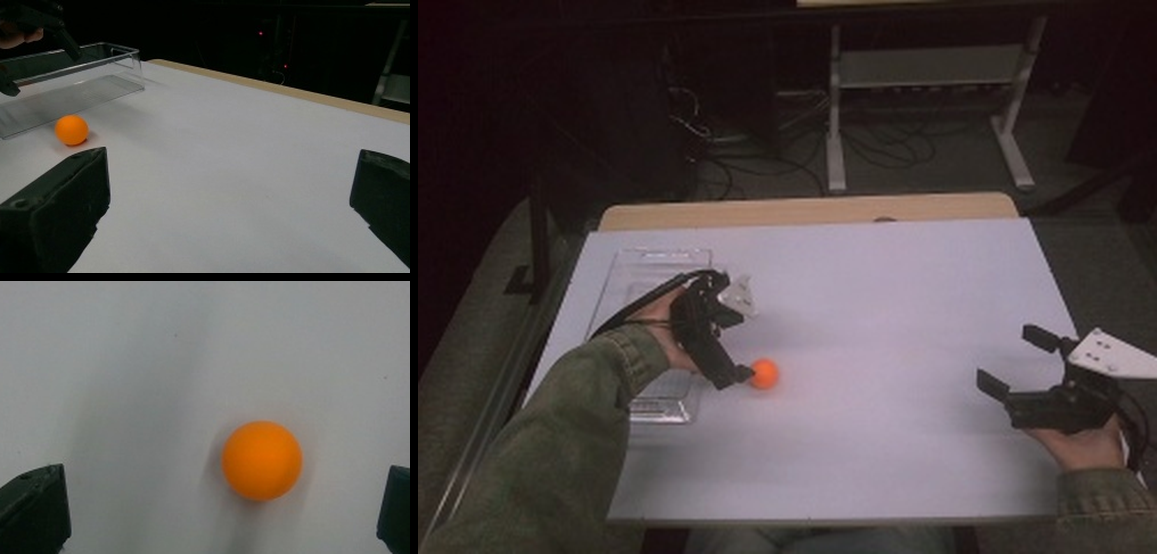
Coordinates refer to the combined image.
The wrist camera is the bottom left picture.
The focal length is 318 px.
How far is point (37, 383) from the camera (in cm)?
21.5
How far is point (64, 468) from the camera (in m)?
0.203
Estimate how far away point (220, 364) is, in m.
0.196
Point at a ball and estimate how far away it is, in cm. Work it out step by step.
Location: (262, 459)
Endpoints: (225, 478), (298, 442)
Size in pixels = sqrt((298 - 225)**2 + (478 - 442)**2) = 81 px
Real size ~ 4.0 cm
Depth = focal length * real size / size in pixels = 318 * 4.0 / 81 = 15.7 cm
